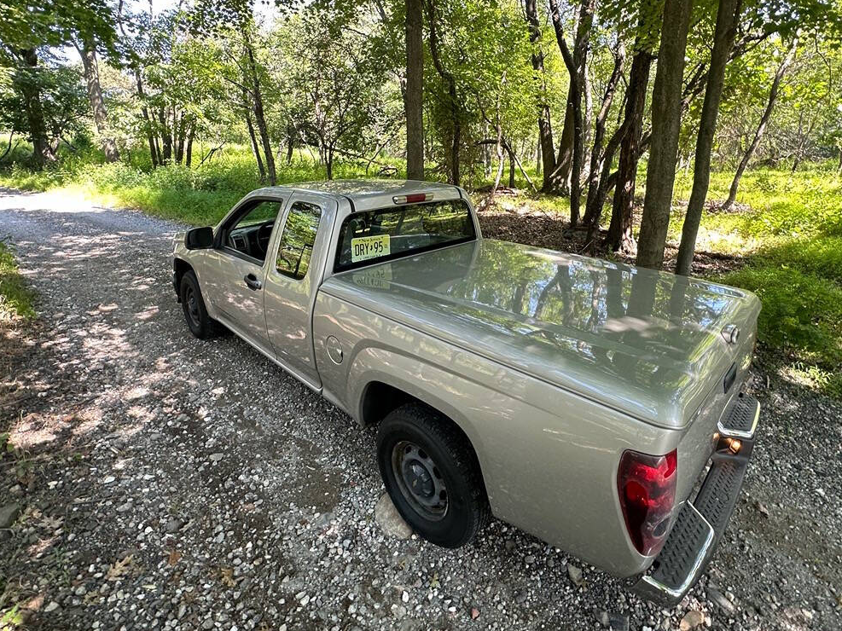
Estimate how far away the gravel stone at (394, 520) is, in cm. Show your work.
Edge pixels: (381, 495), (409, 538)
Physical size ≈ 30.2 cm
Size in the image = √((409 − 381)² + (538 − 495)²) = 51 px
Focal length ≈ 420 px
Distance = focal length × physical size / size in the image = 420 × 30.2 / 51 = 248.7 cm
